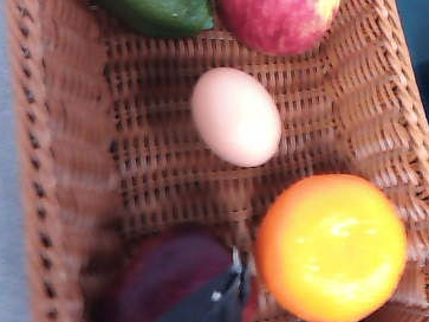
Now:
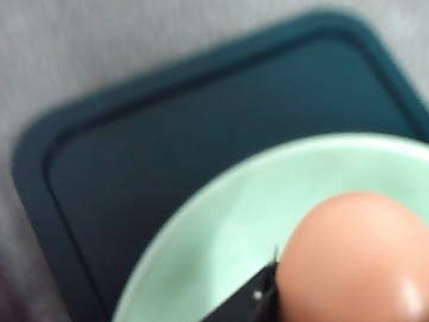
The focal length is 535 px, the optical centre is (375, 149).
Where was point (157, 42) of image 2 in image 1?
out of view
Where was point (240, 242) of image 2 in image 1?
out of view
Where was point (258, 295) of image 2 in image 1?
on the gripper
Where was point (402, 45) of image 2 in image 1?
out of view
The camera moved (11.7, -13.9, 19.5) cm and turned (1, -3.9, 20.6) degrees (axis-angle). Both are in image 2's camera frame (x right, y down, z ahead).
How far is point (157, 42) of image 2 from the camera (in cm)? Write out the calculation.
Same point in image 1: out of view, so can't triangulate
Estimated depth ≈ 25.0 cm
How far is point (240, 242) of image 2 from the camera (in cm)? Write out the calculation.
Same point in image 1: out of view, so can't triangulate
Estimated depth ≈ 18.4 cm
